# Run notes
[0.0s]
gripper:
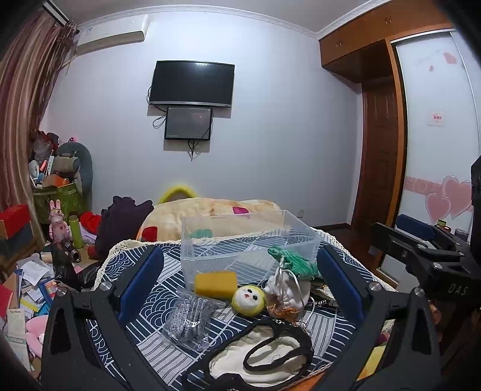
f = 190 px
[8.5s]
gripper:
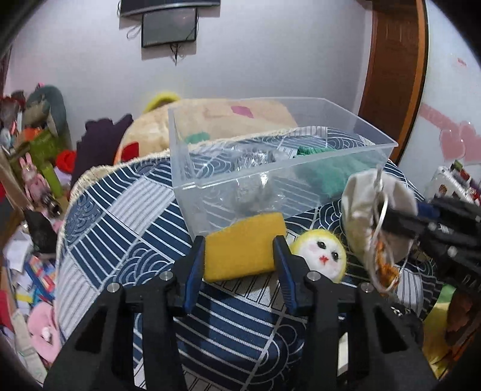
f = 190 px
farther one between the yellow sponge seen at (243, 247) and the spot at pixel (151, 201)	The spot at pixel (151, 201)
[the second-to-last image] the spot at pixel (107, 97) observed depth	4 ft
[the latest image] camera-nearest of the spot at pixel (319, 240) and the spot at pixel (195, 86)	The spot at pixel (319, 240)
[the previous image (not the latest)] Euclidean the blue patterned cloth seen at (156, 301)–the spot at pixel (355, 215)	8 ft
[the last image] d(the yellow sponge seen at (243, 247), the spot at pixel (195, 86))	5 ft
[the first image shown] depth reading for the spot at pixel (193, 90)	5 ft
